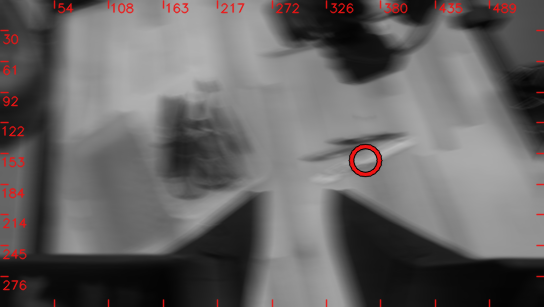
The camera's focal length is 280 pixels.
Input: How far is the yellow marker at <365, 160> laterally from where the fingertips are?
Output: Roughly 11.7cm to the right.
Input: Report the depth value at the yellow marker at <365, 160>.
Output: 38.4cm or so.
